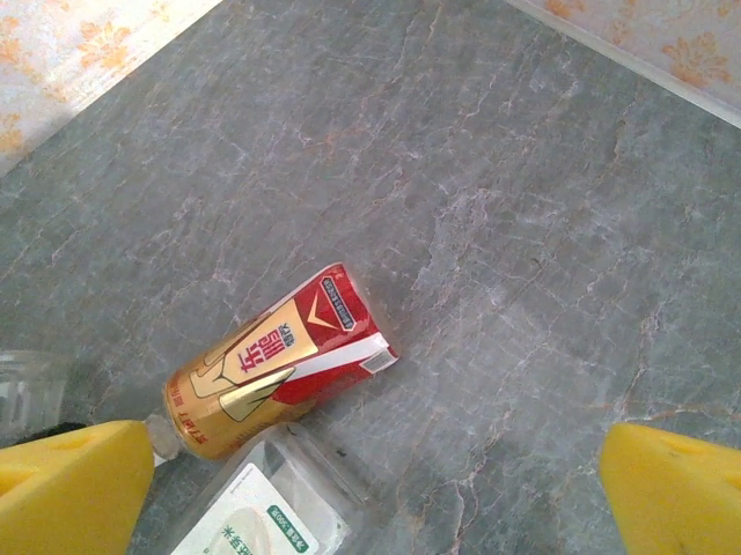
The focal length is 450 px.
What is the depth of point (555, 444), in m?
0.270
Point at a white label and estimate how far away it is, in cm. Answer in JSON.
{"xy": [264, 515], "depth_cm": 24.4}
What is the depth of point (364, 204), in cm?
36.6
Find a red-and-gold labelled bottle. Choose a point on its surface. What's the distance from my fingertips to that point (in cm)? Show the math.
Where the fingertips would meet: at (377, 443), depth ≈ 9.3 cm
Red-and-gold labelled bottle: at (272, 359), depth ≈ 26.3 cm
Ahead = object depth - fingertip depth = 26.3 - 9.3 = 17.0 cm
Right of the fingertips ≈ -6.0 cm
Down from the fingertips ≈ 1.4 cm
Distance = √(ahead² + right² + down²) = √(17.0² + (-6.0)² + 1.4²) = 18.1 cm
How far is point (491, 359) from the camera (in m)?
0.297
